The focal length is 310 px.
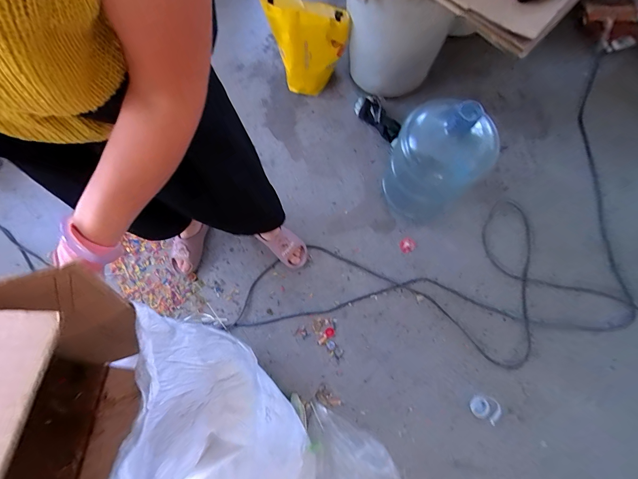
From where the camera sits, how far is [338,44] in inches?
44.08

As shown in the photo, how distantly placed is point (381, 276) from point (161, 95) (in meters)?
0.944

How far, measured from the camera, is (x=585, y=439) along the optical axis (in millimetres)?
975

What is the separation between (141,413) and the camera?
378 mm

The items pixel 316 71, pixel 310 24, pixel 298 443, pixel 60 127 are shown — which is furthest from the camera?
pixel 316 71

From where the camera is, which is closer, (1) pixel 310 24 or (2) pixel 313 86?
(1) pixel 310 24

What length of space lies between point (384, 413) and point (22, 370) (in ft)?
3.274

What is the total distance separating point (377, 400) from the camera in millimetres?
1019

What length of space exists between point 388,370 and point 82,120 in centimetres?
102.5

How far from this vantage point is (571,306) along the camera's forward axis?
104.2cm

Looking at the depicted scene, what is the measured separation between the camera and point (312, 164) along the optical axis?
1.226 metres

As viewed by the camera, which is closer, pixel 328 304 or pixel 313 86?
pixel 328 304

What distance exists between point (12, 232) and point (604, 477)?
2.219m

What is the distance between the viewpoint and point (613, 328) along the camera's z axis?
1.007 m

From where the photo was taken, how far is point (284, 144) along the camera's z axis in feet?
4.097

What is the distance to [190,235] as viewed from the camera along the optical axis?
1081 mm

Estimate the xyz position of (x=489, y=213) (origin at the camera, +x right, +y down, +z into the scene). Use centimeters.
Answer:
(63.0, -9.5, 114.9)

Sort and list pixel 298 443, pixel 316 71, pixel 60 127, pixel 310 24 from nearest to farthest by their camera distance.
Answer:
1. pixel 60 127
2. pixel 298 443
3. pixel 310 24
4. pixel 316 71

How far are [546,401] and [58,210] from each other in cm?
185.9

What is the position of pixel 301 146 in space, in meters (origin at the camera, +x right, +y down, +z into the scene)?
(-0.069, -0.372, 1.243)

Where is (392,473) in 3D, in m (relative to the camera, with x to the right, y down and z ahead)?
(0.217, 0.690, 0.917)

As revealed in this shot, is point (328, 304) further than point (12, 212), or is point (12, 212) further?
point (12, 212)

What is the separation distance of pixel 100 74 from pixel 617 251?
5.012 ft
